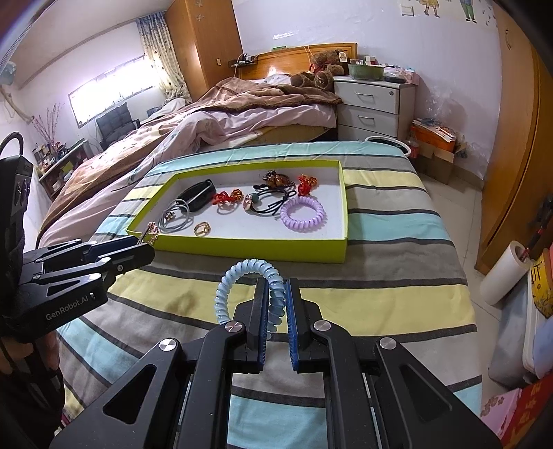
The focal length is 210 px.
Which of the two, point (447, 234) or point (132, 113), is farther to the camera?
point (132, 113)

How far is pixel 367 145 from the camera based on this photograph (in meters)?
0.355

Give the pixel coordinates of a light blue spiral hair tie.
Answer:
(242,280)

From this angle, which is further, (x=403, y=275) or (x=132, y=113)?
(x=132, y=113)

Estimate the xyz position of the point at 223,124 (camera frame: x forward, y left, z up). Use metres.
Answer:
(0.830, 0.223, 0.469)

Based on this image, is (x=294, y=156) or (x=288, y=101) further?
(x=288, y=101)

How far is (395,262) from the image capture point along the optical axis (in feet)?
0.597

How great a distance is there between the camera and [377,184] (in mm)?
273

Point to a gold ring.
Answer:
(202,228)

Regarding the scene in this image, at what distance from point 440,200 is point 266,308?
1283mm

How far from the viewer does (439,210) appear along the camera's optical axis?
2.886ft

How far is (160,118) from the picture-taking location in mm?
1722

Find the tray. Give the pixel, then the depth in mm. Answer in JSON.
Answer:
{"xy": [249, 247], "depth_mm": 202}

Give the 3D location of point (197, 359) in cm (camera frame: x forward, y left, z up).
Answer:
(6.4, 2.8, -4.7)

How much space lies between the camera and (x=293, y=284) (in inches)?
4.38

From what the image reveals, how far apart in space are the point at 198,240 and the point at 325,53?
4.992ft

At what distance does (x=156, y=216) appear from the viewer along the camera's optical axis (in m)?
0.302

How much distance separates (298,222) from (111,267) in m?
0.187

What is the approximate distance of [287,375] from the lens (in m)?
0.132

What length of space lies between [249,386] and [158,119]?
7.329 ft
